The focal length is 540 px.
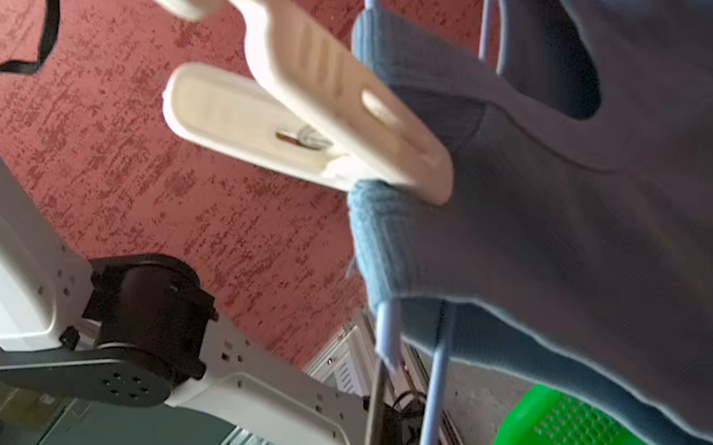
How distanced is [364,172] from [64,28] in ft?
2.060

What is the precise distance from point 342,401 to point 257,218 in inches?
12.96

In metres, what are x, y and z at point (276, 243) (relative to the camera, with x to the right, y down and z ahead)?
(-0.119, 0.026, 0.802)

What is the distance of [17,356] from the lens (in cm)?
36.9

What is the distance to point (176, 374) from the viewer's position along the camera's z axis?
1.280ft

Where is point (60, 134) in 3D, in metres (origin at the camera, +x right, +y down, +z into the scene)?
(-0.365, -0.103, 0.660)

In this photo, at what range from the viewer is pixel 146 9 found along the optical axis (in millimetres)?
614

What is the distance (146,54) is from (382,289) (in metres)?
0.627

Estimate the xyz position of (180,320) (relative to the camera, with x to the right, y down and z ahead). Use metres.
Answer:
(-0.130, 0.066, 0.404)

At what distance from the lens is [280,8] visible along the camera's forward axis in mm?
91

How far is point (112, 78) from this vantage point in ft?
2.106

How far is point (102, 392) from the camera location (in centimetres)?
38.5

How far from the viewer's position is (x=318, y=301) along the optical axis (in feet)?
2.856

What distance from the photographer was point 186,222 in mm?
753

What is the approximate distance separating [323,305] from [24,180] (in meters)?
0.451

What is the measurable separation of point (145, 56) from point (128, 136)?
0.330 ft

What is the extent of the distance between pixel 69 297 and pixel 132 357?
5.9cm

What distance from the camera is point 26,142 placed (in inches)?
25.80
